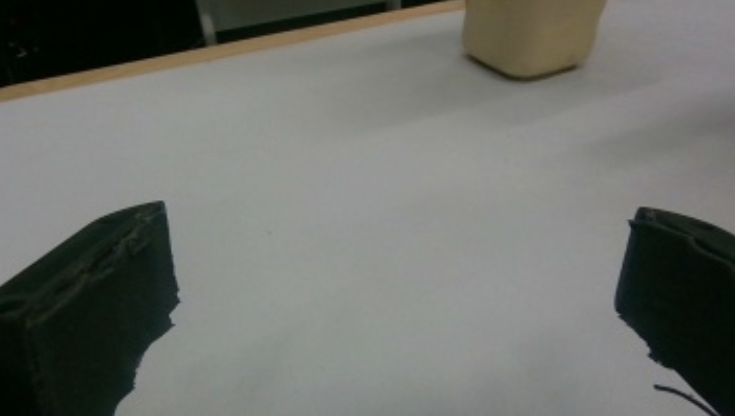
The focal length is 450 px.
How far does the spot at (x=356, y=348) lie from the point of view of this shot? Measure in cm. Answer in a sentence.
The spot at (x=356, y=348) has a depth from the camera of 17.3 cm.
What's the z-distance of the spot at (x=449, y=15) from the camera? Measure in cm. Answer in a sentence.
Relative to the camera, the spot at (x=449, y=15) sits at a depth of 48.1 cm.
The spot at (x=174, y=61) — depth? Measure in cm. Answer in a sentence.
The camera sees the spot at (x=174, y=61) at a depth of 45.3 cm.
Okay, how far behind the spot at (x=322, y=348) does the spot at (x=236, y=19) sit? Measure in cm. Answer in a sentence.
The camera's distance to the spot at (x=236, y=19) is greater than its distance to the spot at (x=322, y=348) by 145.6 cm.
